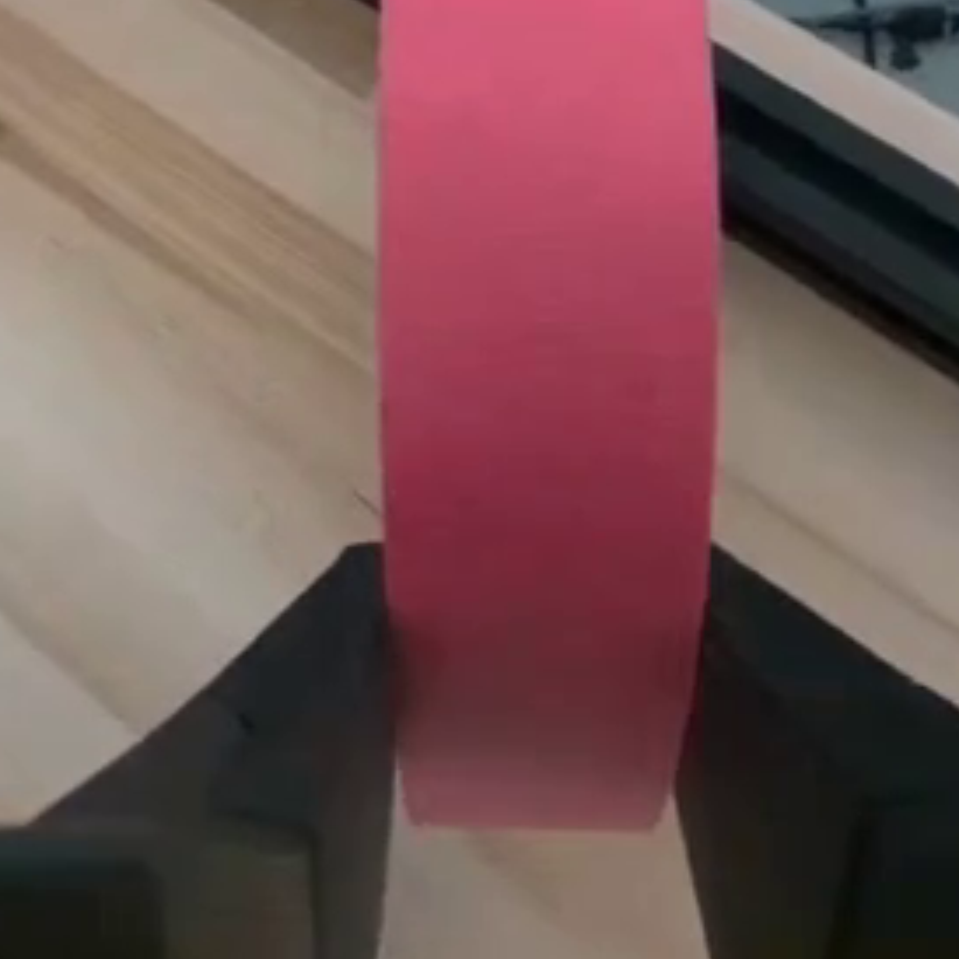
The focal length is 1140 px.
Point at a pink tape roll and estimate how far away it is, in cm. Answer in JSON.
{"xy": [551, 253], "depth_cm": 7.6}
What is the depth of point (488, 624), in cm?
8.2
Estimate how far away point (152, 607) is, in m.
0.20
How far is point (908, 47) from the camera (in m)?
1.10
